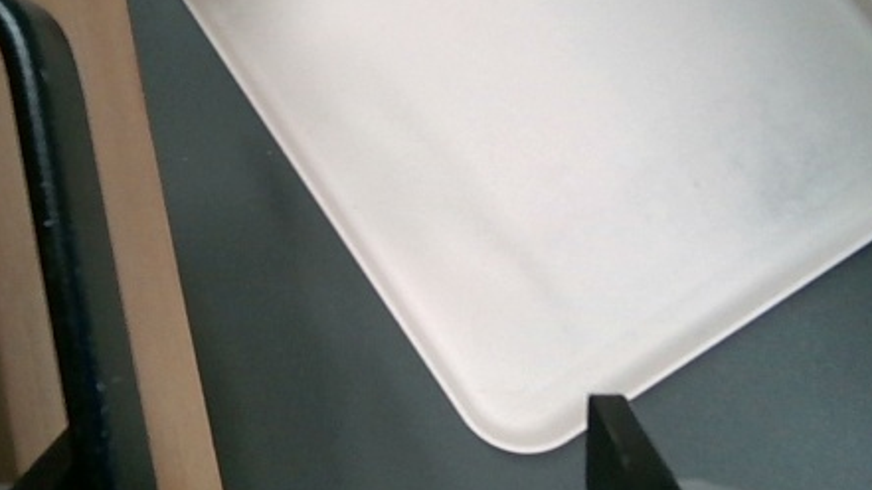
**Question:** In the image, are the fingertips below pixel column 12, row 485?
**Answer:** no

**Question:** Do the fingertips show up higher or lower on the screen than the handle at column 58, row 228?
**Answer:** lower

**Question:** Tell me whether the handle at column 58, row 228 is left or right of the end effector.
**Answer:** left

